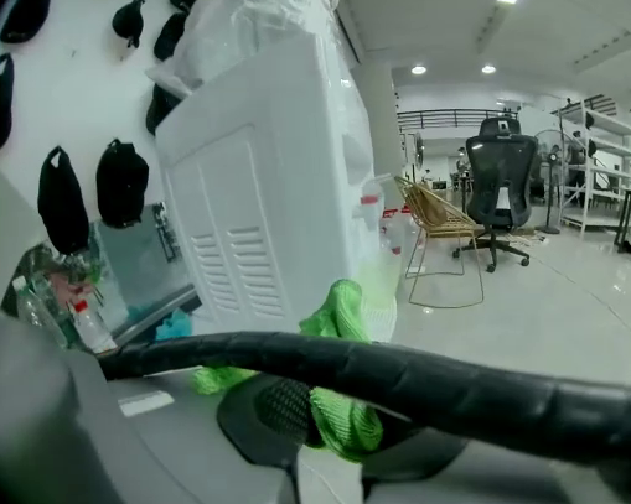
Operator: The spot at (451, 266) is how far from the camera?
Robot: 123.4 centimetres
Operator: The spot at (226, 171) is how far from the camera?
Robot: 18.3 centimetres
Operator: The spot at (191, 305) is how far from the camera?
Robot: 58.8 centimetres
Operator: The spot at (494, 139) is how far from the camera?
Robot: 75.9 centimetres
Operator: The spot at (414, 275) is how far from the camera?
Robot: 123.7 centimetres
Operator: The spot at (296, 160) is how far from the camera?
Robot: 15.1 centimetres
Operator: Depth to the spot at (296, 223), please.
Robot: 17.5 centimetres
